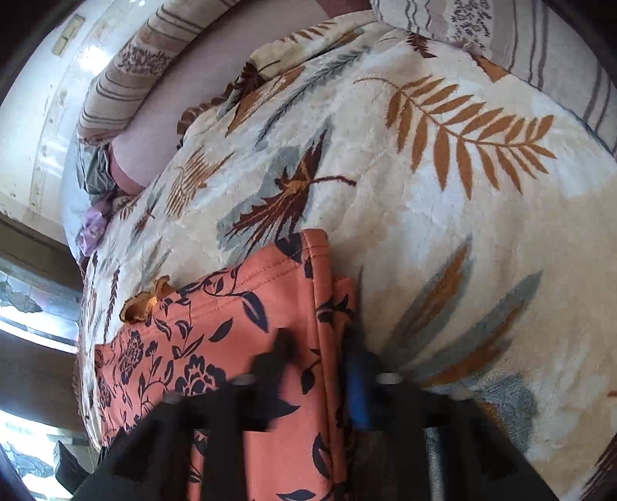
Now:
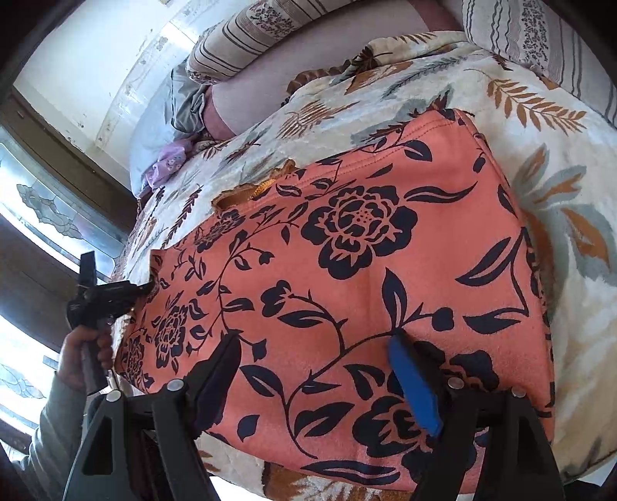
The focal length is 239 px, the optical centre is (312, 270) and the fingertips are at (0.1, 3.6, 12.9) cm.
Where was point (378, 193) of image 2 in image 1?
[213, 377]
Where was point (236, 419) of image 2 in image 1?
out of view
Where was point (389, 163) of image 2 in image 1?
[230, 316]
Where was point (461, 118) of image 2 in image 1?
[311, 257]
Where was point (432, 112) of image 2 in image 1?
[269, 249]
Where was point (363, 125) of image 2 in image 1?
[229, 203]
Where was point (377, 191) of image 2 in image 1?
[213, 373]
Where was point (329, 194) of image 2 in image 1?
[184, 358]
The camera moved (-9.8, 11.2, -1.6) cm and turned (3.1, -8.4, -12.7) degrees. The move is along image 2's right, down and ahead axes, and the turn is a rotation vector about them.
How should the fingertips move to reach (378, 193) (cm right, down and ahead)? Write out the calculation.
Same point in image 1: (213, 377)
Lens distortion: too large to triangulate
Estimated depth ≈ 14.5 cm
Right of the camera ≈ 4.3 cm
Down from the camera ≈ -5.0 cm
Offset = (right, down, depth) - fingertips = (4.3, -5.0, 14.5) - (0.1, 3.6, 12.9) = (4.2, -8.6, 1.6) cm
Is that point where the fingertips would close? no
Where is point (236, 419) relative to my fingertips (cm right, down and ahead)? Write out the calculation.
Same point in image 1: out of view, so can't triangulate
Estimated depth ≈ 11.5 cm
Right of the camera ≈ -4.5 cm
Down from the camera ≈ 8.8 cm
Offset = (right, down, depth) - fingertips = (-4.5, 8.8, 11.5) - (0.1, 3.6, 12.9) = (-4.6, 5.2, -1.4) cm
Is that point where the fingertips would close? no
